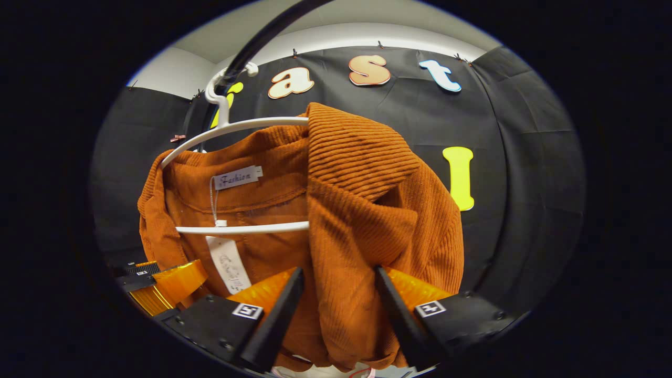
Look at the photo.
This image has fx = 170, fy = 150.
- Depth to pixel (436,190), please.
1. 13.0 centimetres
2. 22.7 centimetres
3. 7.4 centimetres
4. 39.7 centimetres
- 1
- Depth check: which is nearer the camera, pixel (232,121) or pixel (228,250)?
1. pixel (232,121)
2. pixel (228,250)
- 2
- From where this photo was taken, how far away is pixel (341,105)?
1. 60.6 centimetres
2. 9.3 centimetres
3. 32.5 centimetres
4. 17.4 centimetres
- 1
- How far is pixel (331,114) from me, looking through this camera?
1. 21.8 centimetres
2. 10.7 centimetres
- 2
